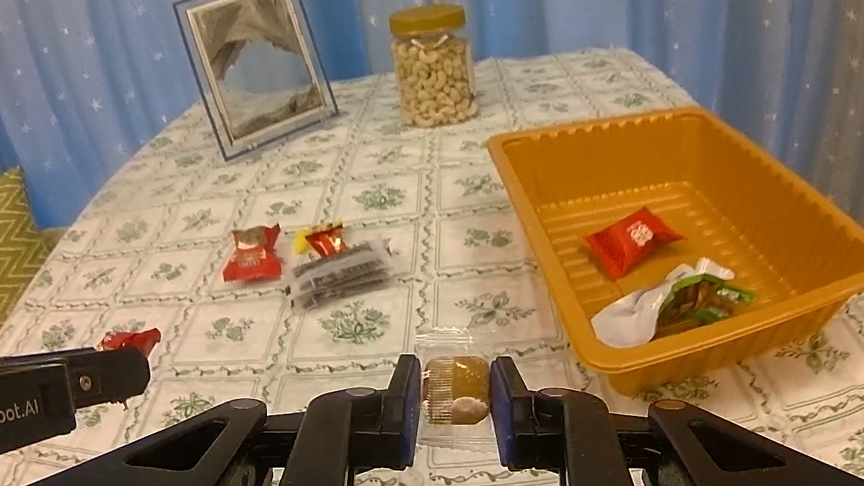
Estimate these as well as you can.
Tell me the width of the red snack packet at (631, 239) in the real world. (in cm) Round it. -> 3
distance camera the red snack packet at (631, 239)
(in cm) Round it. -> 37
